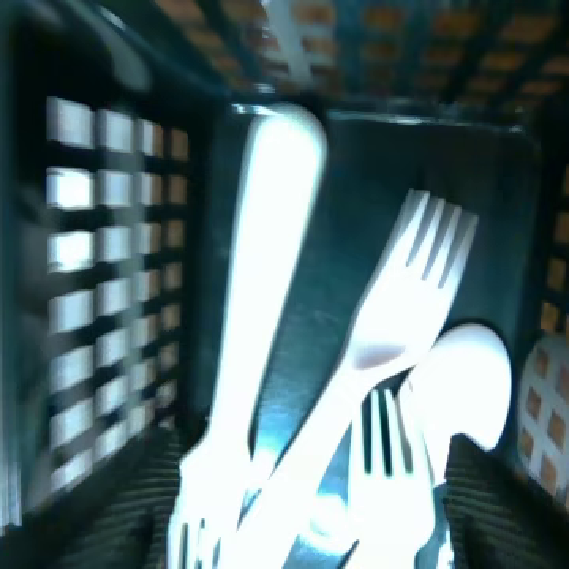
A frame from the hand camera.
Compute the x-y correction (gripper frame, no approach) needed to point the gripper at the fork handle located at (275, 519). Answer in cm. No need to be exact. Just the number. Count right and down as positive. -1, 7
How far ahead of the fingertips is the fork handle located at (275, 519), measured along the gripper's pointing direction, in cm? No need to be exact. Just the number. 5
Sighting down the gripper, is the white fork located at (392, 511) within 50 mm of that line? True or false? false
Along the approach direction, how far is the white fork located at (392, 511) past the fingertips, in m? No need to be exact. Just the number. 0.04
